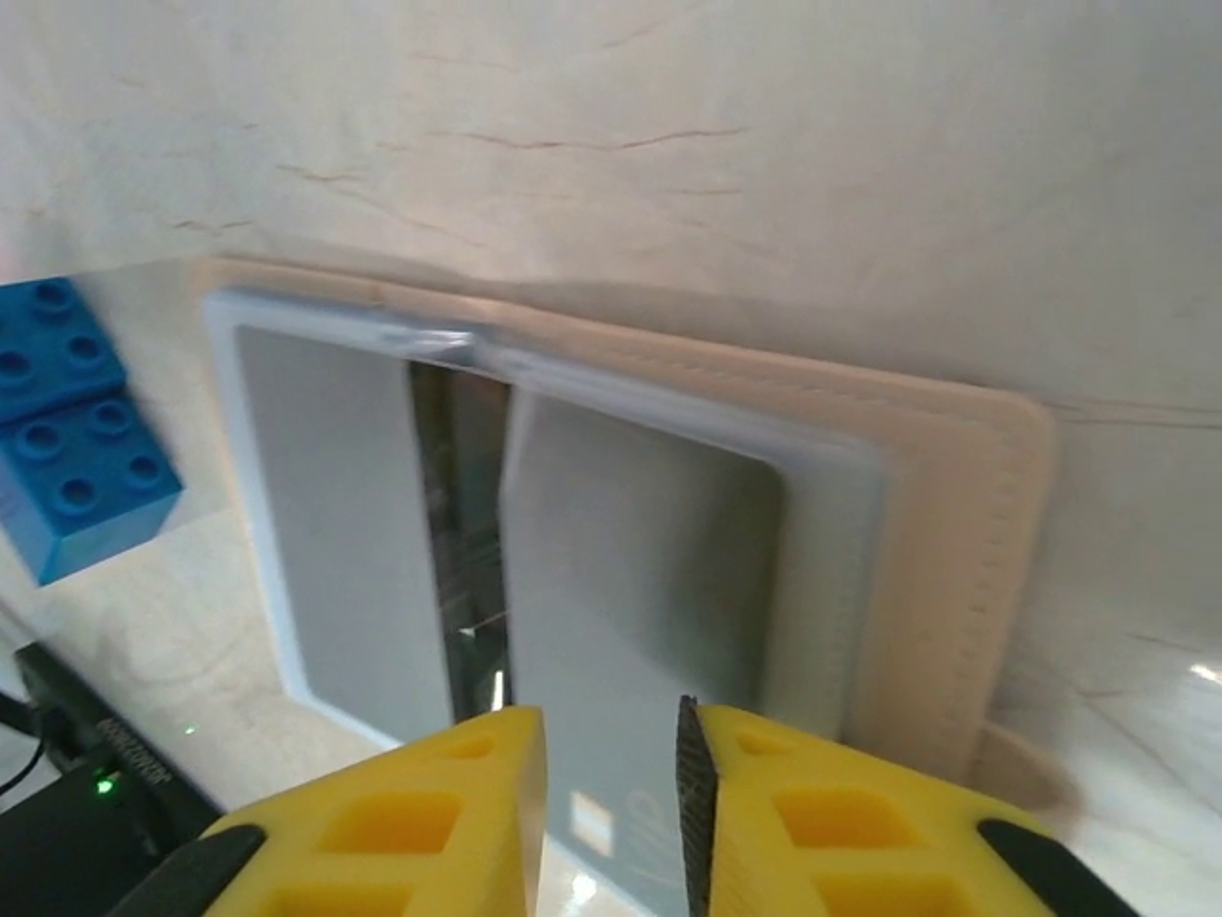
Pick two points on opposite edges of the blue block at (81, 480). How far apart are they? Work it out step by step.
Physical span ≈ 4.2 cm
Edges: (52, 414), (113, 554)
Apparent span = √((113 - 52)² + (554 - 414)²) = 153 px
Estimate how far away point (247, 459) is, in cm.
15.2
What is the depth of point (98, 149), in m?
0.17
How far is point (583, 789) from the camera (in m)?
0.12
